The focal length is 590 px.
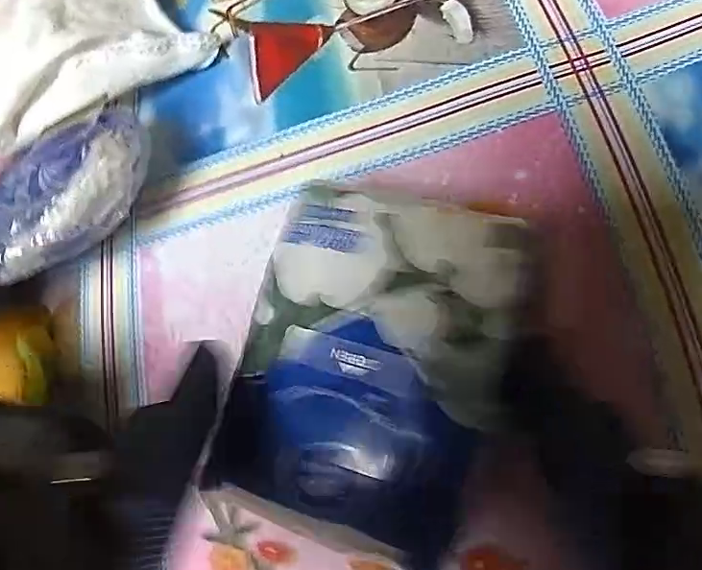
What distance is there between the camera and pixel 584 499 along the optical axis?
78 millimetres

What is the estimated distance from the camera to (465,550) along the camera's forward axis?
129 millimetres

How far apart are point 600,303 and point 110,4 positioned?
0.637 ft

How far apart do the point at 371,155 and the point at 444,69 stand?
3.4cm

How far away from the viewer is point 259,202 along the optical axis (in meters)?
0.171

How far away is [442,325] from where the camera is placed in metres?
0.112

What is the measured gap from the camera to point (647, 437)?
4.63 inches

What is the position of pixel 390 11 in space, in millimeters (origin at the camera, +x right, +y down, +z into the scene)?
(13, -88, 180)

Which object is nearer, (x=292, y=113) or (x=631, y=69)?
(x=631, y=69)

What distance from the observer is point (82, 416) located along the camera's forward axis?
0.172m

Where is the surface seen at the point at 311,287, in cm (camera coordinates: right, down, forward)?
(-0.8, 0.1, 12.1)

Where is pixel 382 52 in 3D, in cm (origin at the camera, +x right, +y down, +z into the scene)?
(1.0, -7.1, 17.5)

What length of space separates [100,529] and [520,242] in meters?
0.090

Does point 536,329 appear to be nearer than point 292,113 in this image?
Yes

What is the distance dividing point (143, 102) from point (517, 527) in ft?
0.602

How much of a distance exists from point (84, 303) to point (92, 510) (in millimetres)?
122

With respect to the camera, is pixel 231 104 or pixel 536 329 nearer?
pixel 536 329

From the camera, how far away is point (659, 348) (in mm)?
122

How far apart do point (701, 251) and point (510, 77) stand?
0.071 metres

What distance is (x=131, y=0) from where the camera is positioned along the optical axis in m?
0.199

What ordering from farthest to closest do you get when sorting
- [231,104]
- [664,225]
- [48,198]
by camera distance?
[231,104]
[48,198]
[664,225]

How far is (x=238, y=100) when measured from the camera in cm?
18.8

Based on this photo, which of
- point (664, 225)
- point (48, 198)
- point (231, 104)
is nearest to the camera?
point (664, 225)
